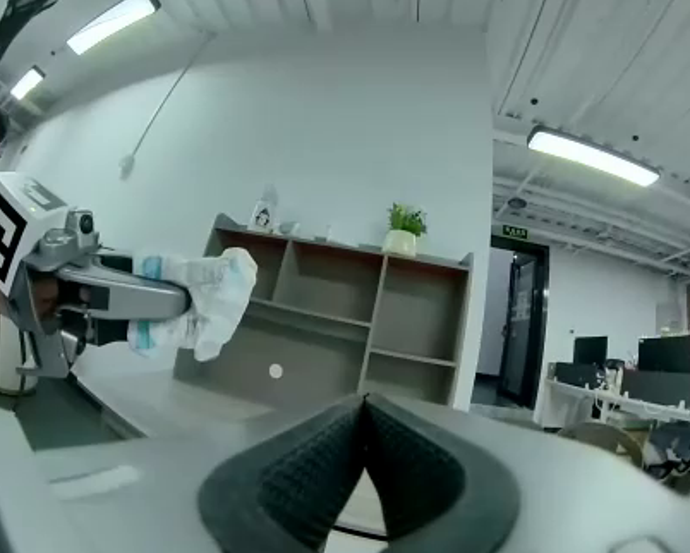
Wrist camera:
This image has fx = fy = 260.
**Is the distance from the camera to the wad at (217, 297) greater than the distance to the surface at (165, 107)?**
no

